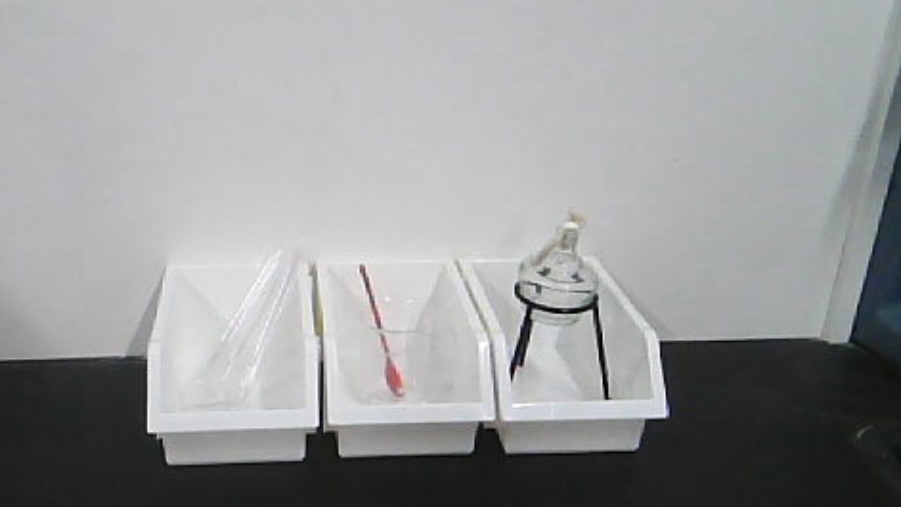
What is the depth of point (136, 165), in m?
0.97
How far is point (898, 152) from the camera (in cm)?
100.0
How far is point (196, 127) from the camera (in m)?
0.97
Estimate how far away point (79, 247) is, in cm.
100.8
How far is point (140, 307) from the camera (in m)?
1.04
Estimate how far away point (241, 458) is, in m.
0.88
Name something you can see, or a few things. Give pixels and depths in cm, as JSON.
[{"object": "red glass dropper", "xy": [393, 372], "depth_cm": 98.5}, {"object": "black metal tripod stand", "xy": [521, 347], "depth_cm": 105.3}, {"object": "clear glass tubes", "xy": [241, 322], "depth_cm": 103.0}, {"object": "small beaker in bin", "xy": [396, 352], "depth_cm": 99.4}, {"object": "blue equipment at right", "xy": [898, 326], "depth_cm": 104.5}]
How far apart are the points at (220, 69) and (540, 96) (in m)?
0.33
